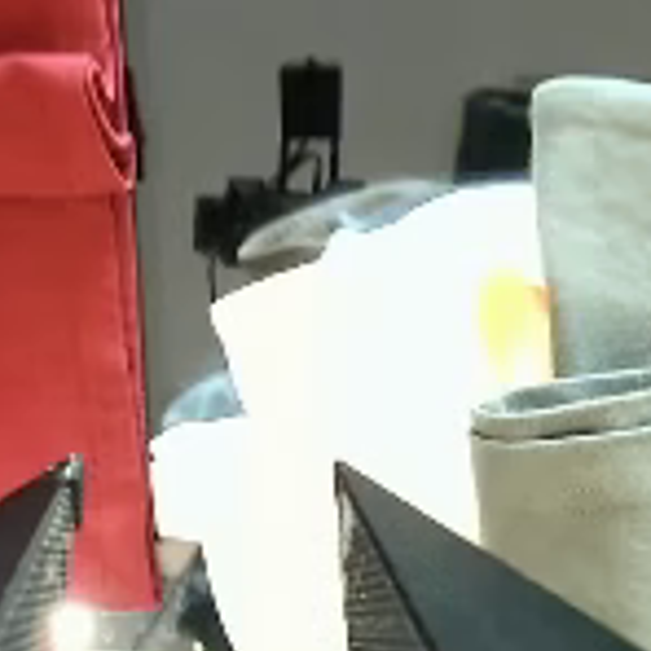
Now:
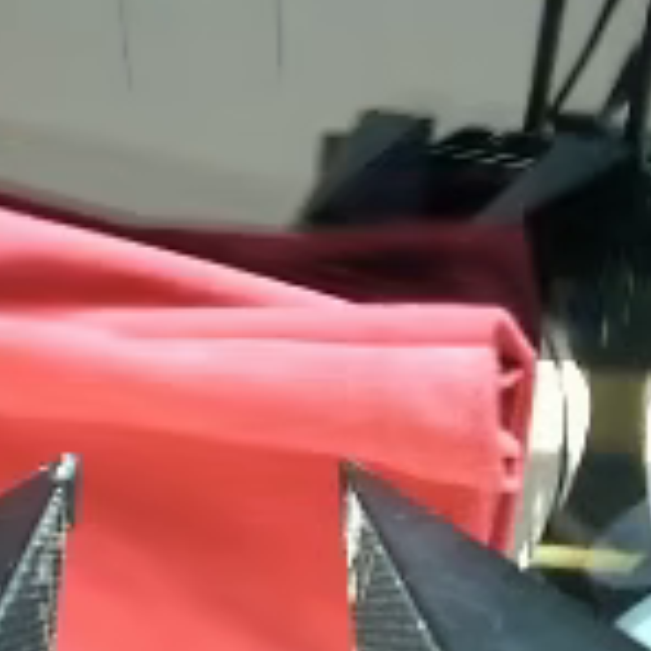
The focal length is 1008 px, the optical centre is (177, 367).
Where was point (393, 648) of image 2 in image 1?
on the gripper
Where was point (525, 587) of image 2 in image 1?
on the gripper
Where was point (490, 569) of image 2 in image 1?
on the gripper
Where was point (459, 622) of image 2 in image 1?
on the gripper
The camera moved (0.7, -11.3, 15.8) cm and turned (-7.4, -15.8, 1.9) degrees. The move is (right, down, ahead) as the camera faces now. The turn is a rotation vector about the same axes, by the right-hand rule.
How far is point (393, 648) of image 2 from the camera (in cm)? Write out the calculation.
In image 1: it moves with the camera, so can't triangulate
Depth by eye: about 13.7 cm
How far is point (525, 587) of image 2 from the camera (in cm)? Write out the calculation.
In image 1: it moves with the camera, so can't triangulate
Depth by eye: about 12.0 cm
